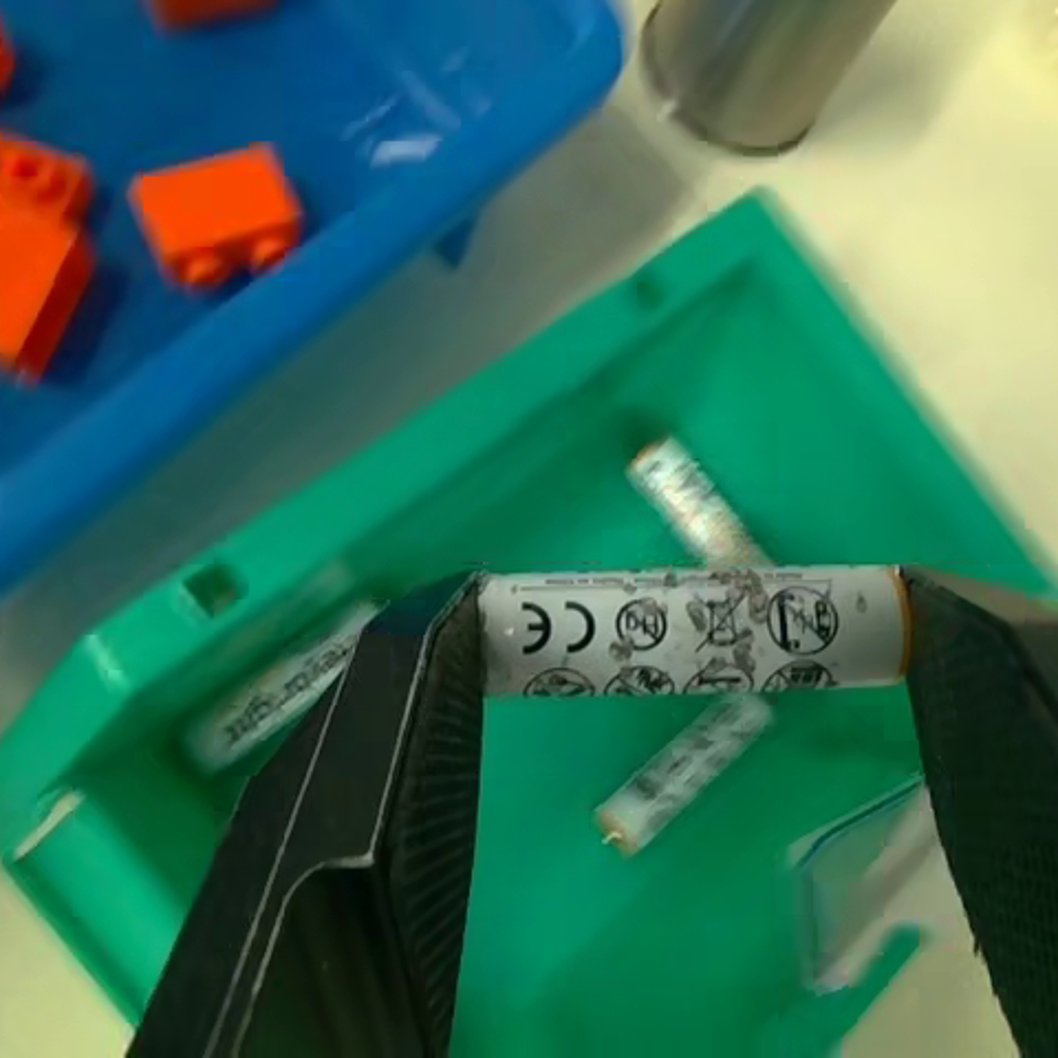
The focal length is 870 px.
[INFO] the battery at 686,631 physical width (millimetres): 14
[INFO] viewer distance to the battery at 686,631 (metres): 0.097
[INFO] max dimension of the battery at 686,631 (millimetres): 48
